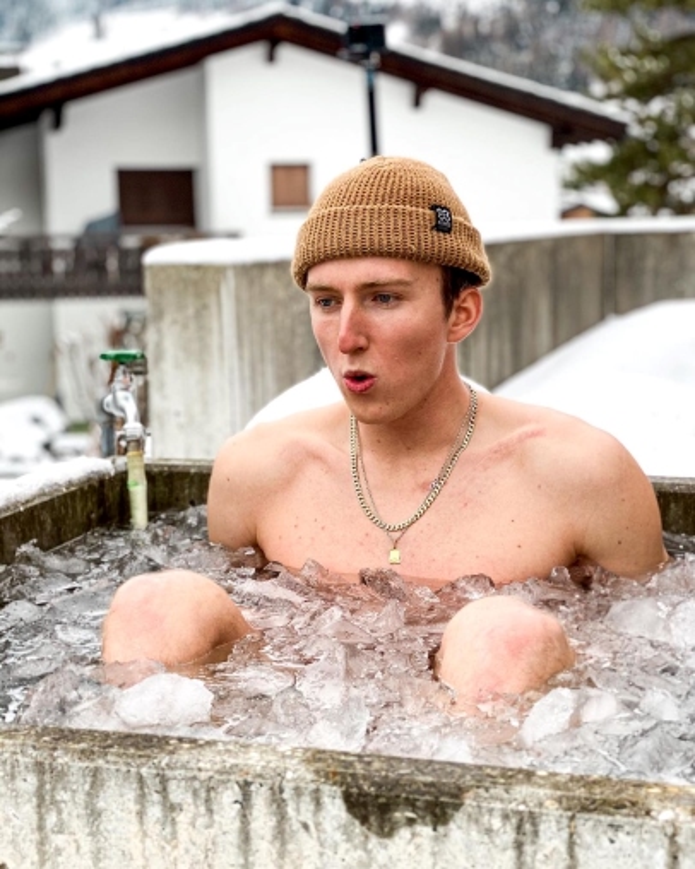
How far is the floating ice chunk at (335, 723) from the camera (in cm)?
206.1
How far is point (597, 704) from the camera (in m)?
2.112
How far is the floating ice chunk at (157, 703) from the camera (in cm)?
212.7
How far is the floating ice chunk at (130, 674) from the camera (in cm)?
230.9
